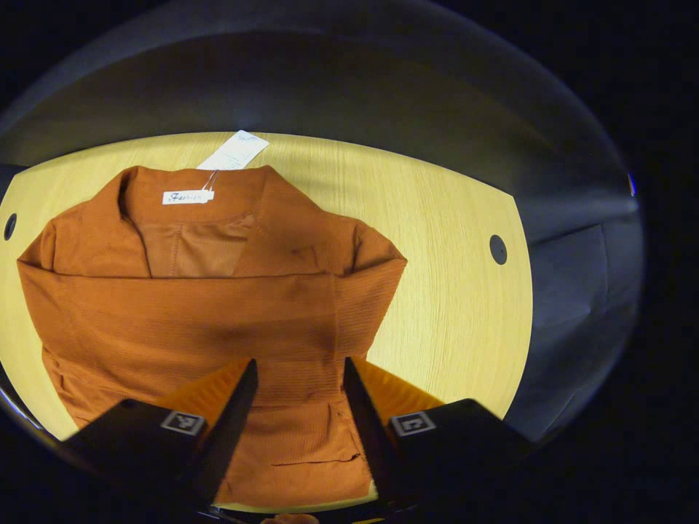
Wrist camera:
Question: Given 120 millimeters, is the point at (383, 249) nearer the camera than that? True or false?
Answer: False

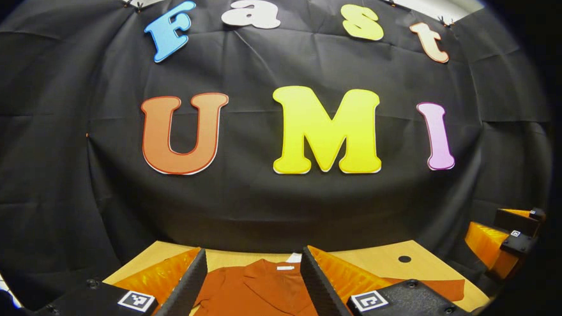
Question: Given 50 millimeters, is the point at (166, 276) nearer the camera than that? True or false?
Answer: False

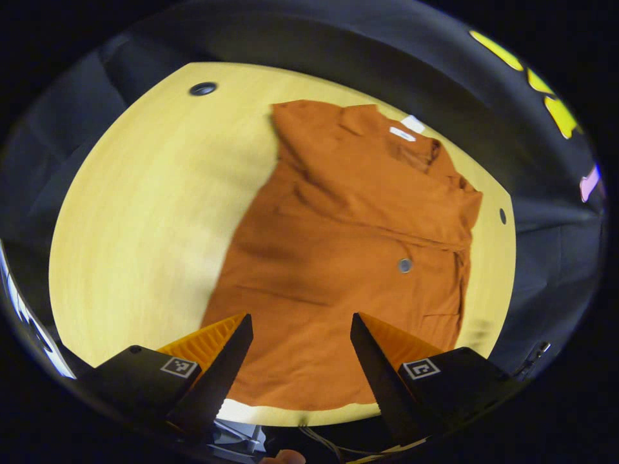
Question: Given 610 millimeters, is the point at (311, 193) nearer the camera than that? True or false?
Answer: True

